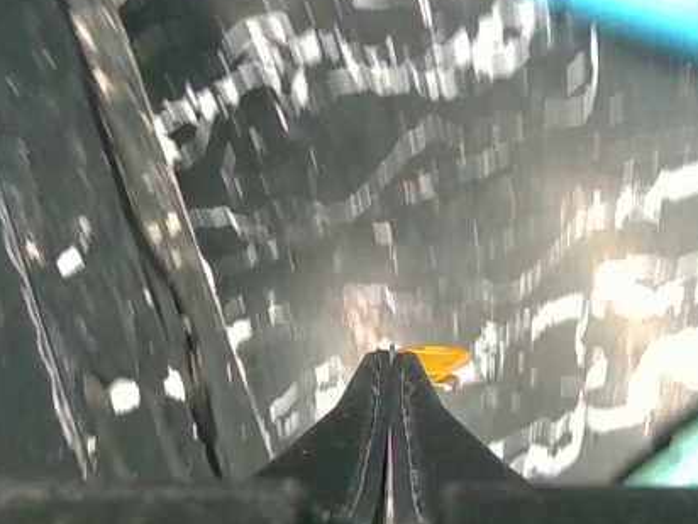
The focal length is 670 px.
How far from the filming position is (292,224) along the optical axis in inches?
12.81

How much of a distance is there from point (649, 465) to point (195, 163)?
254 millimetres

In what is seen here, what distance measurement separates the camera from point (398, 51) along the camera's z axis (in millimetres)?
317

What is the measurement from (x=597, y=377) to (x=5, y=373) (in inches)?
11.79

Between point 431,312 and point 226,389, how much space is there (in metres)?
0.110

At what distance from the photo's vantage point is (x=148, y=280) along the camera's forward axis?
34.9 cm

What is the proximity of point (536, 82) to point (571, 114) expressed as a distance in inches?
0.87

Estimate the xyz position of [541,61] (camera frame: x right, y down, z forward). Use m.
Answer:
(0.088, -0.091, 0.299)

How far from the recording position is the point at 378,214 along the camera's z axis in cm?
31.5

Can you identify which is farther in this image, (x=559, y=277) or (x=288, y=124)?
(x=288, y=124)

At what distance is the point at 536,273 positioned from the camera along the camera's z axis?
0.294 m

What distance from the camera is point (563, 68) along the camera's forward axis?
297 millimetres

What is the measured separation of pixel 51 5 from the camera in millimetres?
373

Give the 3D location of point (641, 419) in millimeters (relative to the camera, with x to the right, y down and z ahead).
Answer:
(128, 69, 279)

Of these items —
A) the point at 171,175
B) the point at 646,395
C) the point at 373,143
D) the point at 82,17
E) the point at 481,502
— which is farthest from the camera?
the point at 82,17

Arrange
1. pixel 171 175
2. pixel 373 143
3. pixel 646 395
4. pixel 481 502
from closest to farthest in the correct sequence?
pixel 481 502, pixel 646 395, pixel 373 143, pixel 171 175

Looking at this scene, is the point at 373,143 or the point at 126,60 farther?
the point at 126,60

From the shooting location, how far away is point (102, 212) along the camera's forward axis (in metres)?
0.357

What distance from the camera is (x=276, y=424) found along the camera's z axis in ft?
1.054

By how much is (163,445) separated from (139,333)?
0.058 meters

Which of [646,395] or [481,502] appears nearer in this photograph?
[481,502]

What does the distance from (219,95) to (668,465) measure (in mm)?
267

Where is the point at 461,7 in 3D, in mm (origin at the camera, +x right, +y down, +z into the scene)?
(53, -119, 310)
